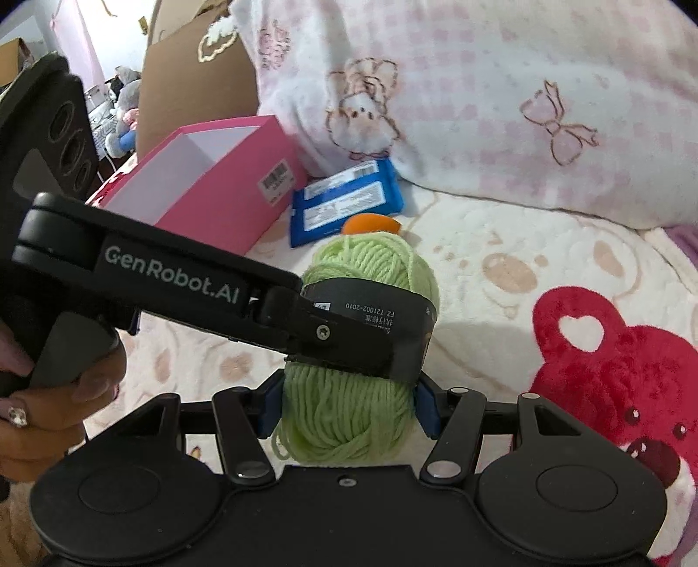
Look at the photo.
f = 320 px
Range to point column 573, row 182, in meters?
0.219 meters
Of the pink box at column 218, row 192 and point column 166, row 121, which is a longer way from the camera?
point column 166, row 121
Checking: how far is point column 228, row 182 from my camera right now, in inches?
11.9 inches
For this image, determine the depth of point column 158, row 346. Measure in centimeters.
31.3 centimeters
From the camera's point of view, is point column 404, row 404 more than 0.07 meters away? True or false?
true
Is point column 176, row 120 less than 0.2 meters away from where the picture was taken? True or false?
false
